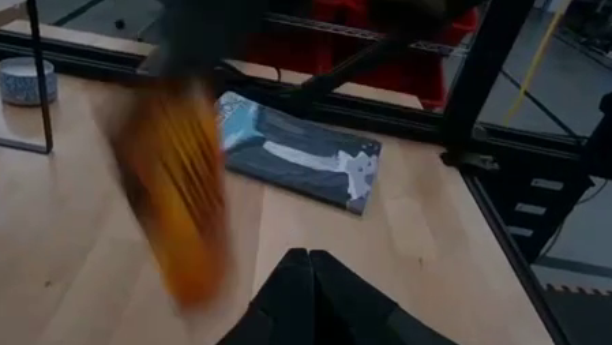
Check: the point at (231, 203) nearer than 50 cm to camera? Yes or no?
Yes.
Tell me if the point at (330, 145) is beyond 40 cm from the camera. Yes or no?
Yes.
What's the z-distance of the point at (104, 273) from the camera? Tell me briefly.
Approximately 31.4 cm.
how far apart the point at (480, 19) and the point at (371, 188)
Tell me briefly.
Straight line: 25.8 cm.
Give me the direct distance from the point at (364, 172) to the point at (231, 203). Tell me briefly.
Just about 16.4 cm.
Can you measure the point at (611, 308) to the point at (104, 273)? Tell me briefly.
Approximately 177.0 cm.
hey which is further back, the point at (611, 308) or the point at (371, 188)
Tell me briefly.
Farther: the point at (611, 308)
please estimate depth for the point at (364, 172)
Tell me briefly.
I'd say 50.5 cm.
